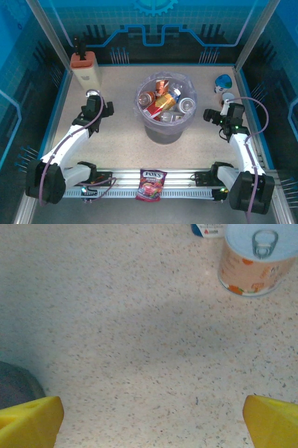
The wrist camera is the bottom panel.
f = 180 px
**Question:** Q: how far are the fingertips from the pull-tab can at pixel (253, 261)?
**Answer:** approx 6.3 inches

